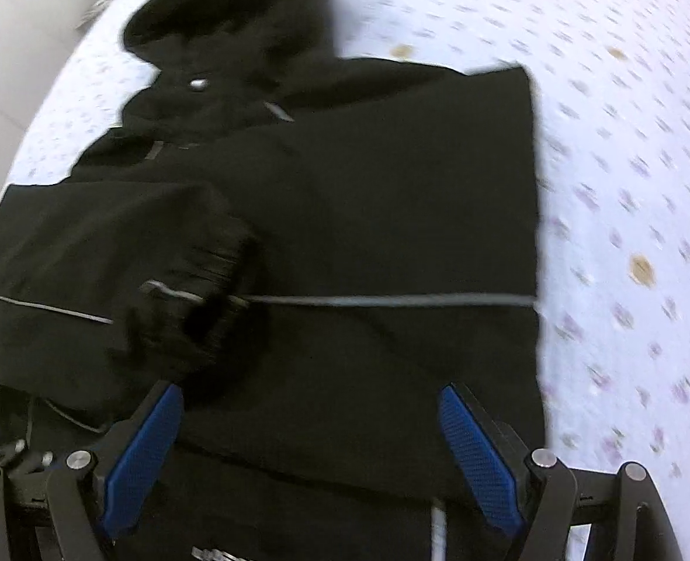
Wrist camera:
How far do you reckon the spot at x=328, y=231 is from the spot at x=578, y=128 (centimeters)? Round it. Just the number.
20
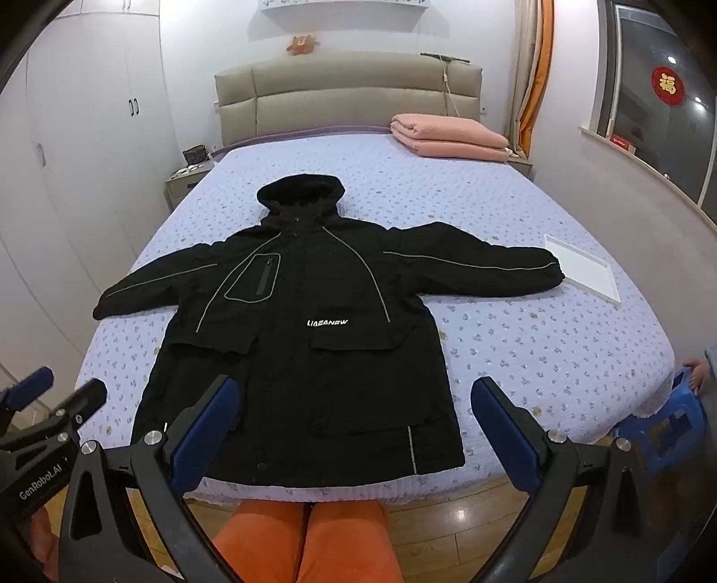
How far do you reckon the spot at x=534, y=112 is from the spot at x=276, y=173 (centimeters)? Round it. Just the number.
202
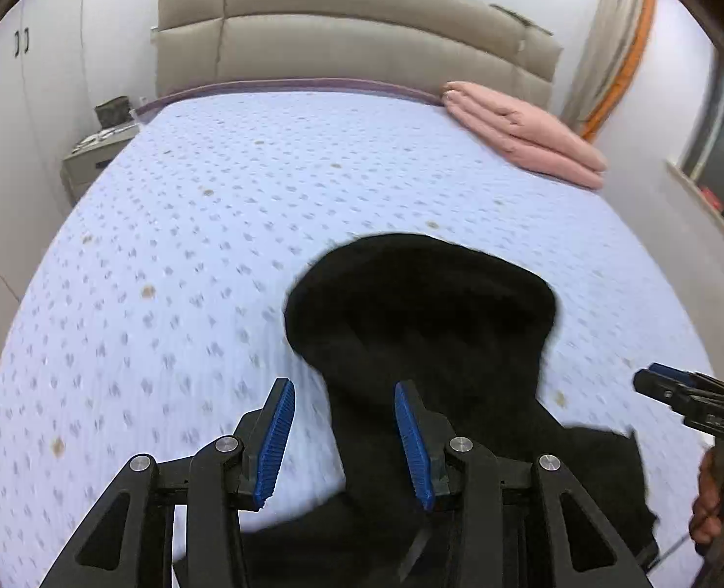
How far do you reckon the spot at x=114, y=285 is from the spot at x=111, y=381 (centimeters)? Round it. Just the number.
13
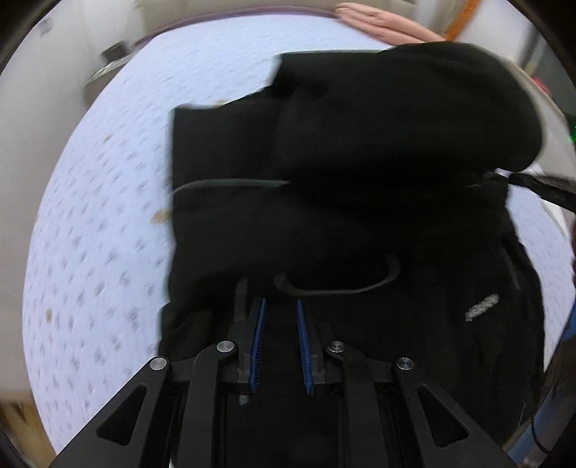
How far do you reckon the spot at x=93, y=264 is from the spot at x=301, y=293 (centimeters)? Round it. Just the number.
25
